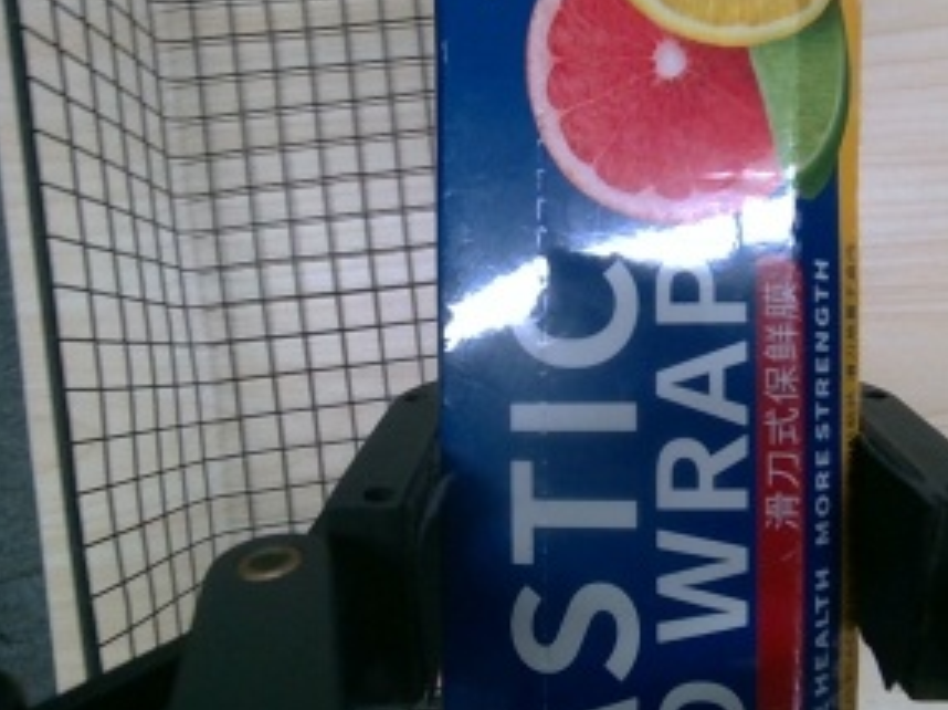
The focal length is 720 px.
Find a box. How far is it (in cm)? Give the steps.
Pixel: (651, 111)
Edges: (442, 384), (853, 384)
Span in the image = 853 - 442 = 411 px
Physical span: about 4.6 cm
Distance = focal length * physical span / span in the image = 720 * 4.6 / 411 = 8.1 cm
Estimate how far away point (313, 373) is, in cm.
25.0
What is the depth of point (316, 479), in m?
0.252
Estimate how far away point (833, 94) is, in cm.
7.8
